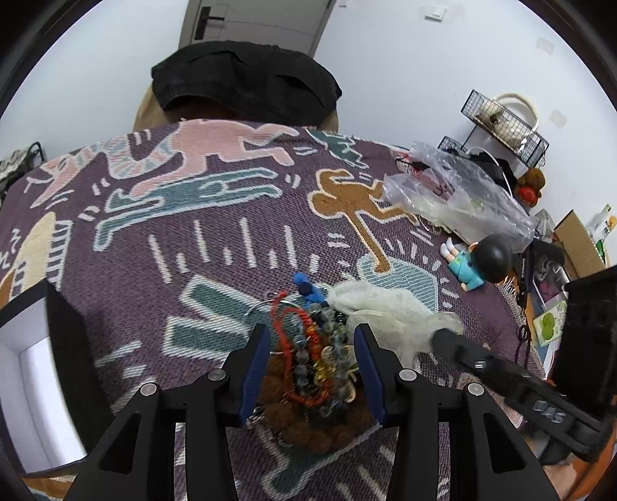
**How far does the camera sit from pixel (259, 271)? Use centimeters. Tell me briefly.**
Around 20.3 cm.

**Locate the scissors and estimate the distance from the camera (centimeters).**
This photo doesn't show any scissors.

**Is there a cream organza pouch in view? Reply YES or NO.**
YES

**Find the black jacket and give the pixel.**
(243, 84)

